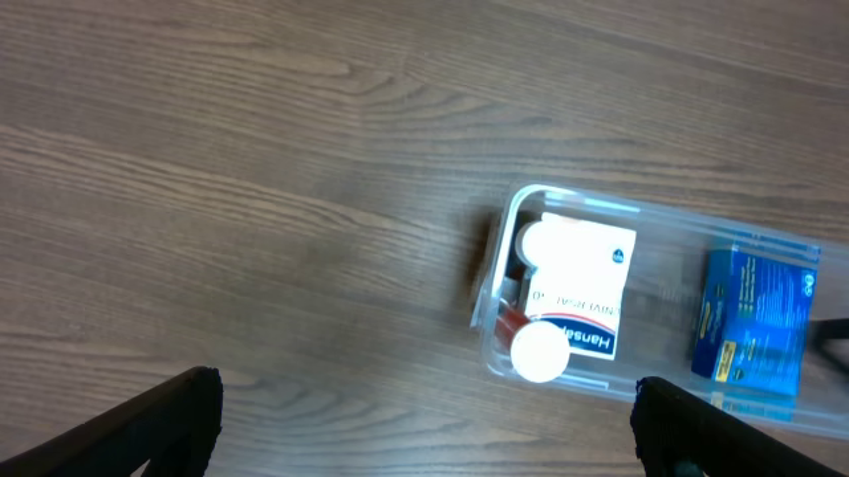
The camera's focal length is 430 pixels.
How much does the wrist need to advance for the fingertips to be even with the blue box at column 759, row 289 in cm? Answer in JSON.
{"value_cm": 24}
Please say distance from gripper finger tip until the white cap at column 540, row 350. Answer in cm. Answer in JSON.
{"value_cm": 16}
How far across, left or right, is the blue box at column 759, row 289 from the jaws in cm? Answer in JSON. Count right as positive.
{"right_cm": 28}
